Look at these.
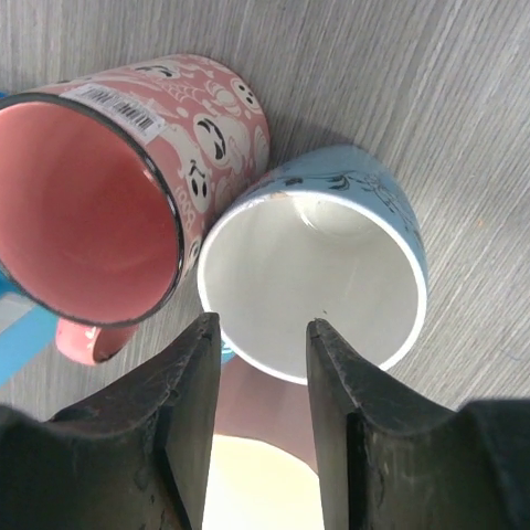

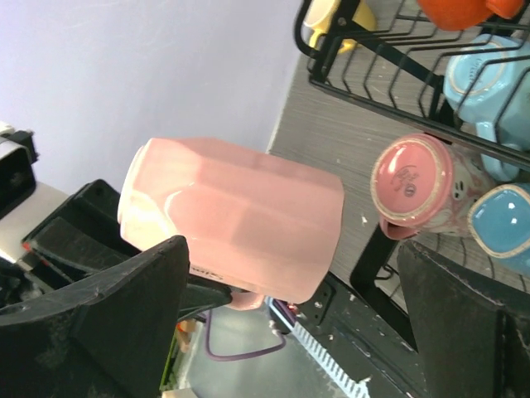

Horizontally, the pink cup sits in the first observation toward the left.
